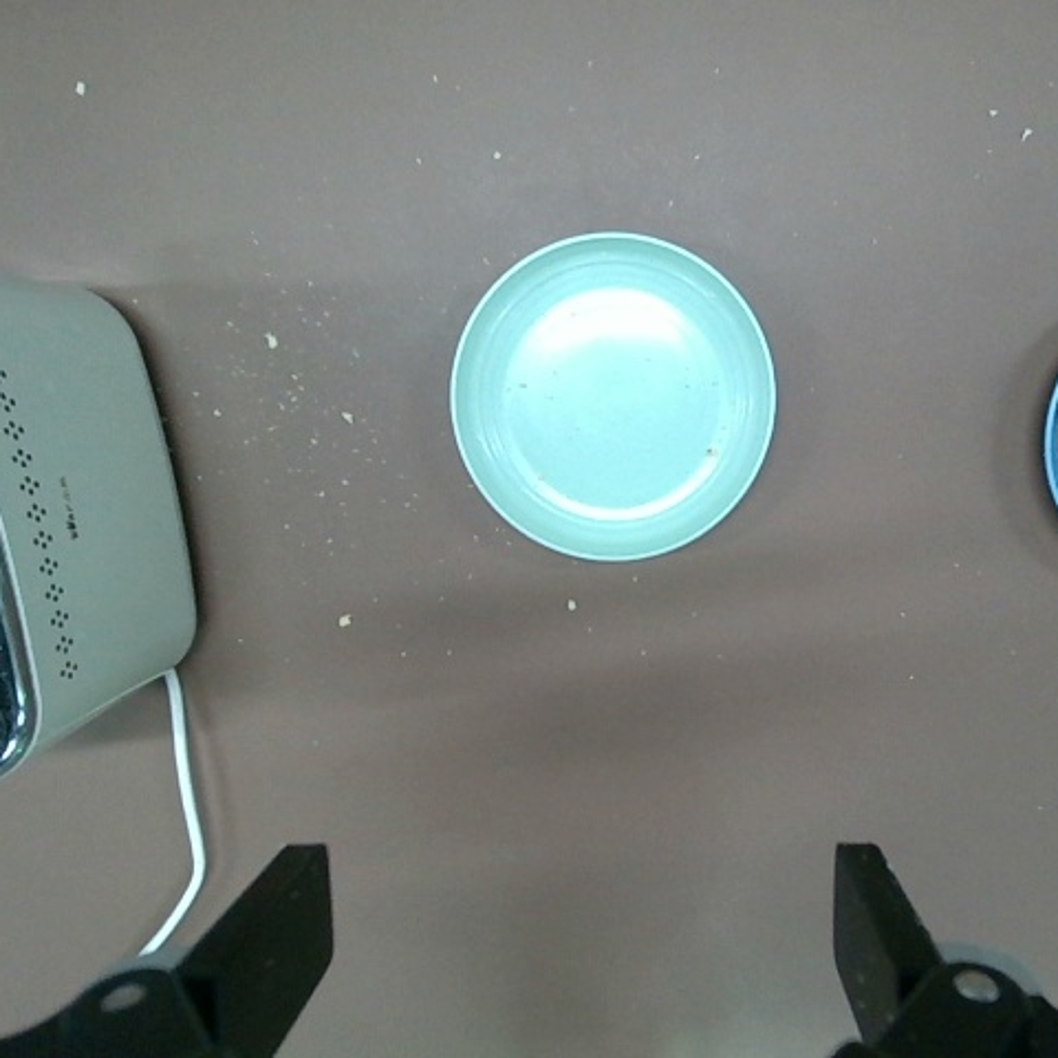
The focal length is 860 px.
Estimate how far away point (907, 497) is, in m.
0.555
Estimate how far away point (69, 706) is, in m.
0.413
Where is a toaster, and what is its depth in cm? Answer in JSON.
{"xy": [62, 605], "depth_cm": 40.9}
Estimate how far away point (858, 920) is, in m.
0.133
